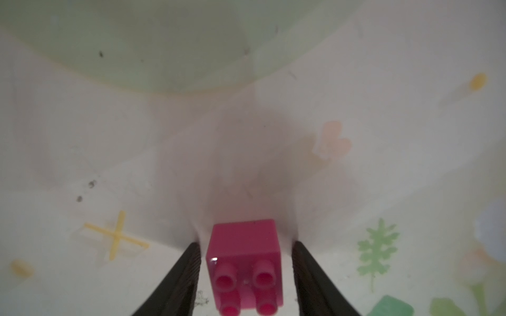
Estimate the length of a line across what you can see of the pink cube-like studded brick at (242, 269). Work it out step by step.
Physical size ≈ 3.0 cm
Opposite edges: (209, 272), (280, 266)
Size in the image = √((280 - 209)² + (272 - 266)²) = 71 px
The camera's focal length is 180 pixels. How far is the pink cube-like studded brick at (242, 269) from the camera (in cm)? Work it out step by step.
Distance = focal length × physical size / size in the image = 180 × 3.0 / 71 = 7.6 cm
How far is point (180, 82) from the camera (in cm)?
7.3
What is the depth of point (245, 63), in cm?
7.1
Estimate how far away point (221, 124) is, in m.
0.08
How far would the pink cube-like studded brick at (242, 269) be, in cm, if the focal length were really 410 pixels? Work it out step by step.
Distance = focal length × physical size / size in the image = 410 × 3.0 / 71 = 17.3 cm
